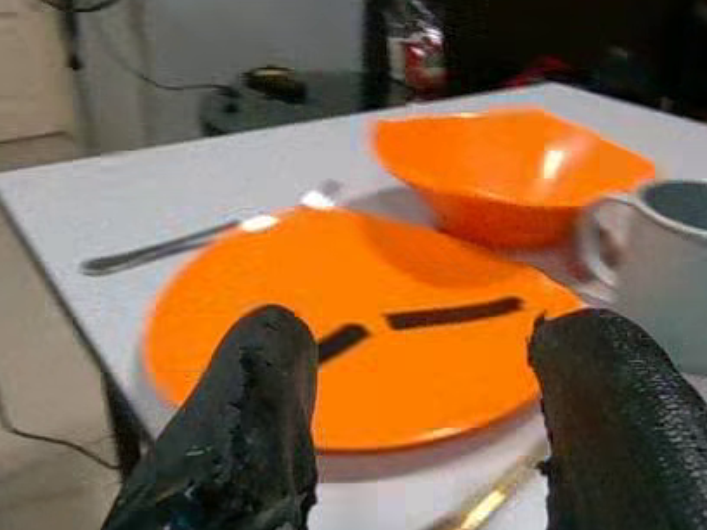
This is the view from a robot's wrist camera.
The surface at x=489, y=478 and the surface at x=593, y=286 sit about 17.5cm from each other.
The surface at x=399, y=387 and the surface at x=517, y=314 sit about 9.3cm from each other.
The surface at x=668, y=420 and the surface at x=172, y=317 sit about 33.1cm from each other.
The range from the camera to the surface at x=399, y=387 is 33.6cm.
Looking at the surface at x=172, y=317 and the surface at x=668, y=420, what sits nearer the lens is the surface at x=668, y=420.
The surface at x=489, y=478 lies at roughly 29.3cm from the camera.
